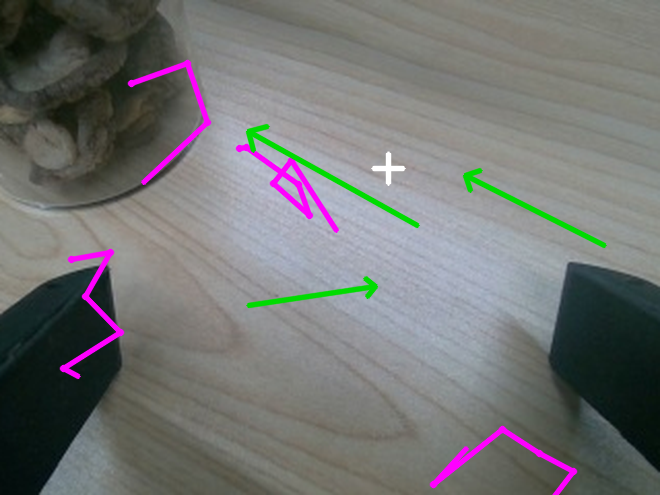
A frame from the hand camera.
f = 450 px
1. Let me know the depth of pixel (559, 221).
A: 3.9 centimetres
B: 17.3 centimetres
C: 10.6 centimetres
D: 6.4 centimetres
C: 10.6 centimetres
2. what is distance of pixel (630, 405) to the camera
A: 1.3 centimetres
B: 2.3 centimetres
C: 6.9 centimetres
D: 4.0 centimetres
C: 6.9 centimetres
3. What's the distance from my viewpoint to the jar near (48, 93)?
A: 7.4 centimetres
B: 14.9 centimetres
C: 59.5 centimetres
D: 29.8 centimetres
A: 7.4 centimetres
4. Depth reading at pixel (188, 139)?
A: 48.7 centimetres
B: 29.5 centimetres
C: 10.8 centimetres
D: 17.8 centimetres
C: 10.8 centimetres
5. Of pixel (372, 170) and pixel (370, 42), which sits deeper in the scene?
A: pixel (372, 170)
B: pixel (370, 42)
B: pixel (370, 42)
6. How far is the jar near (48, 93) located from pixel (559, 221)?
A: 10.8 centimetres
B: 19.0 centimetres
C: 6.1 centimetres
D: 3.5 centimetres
A: 10.8 centimetres
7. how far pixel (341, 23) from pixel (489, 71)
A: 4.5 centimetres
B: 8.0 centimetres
A: 4.5 centimetres
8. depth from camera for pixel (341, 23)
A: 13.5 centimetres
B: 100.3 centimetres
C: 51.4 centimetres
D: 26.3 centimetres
A: 13.5 centimetres
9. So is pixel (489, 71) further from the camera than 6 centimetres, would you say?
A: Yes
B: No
A: Yes
